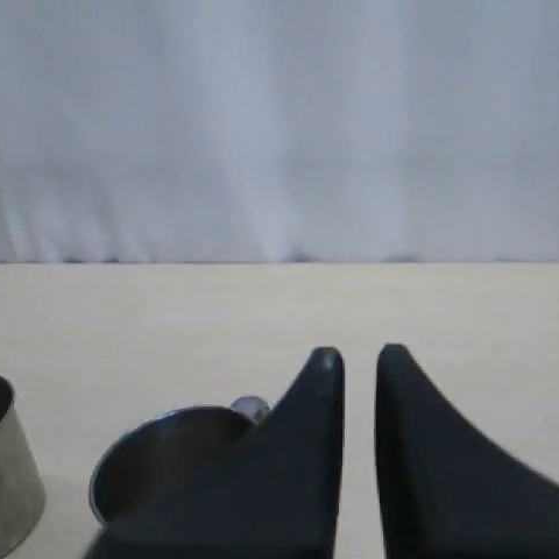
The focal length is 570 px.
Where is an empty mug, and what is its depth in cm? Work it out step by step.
Pixel: (174, 447)
Edge pixels: (90, 496), (259, 398)
Size in pixels = sqrt((259 - 90)^2 + (496 - 398)^2) = 195 px
Actual size: about 10.8 cm
Distance = focal length * actual size / size in pixels = 570 * 10.8 / 195 = 31.6 cm
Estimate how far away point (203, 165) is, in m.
0.599
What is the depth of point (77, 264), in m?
0.671
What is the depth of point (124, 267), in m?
0.666
